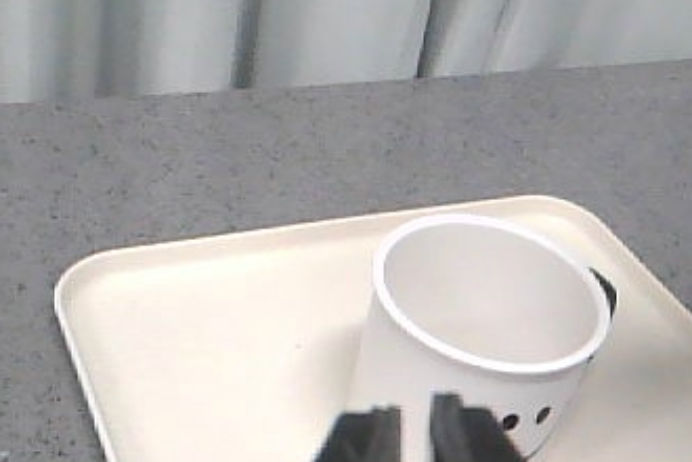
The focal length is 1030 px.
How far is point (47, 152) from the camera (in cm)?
54.7
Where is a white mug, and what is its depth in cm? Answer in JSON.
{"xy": [485, 313], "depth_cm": 43.8}
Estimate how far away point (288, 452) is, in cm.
41.2
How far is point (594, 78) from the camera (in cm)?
77.6
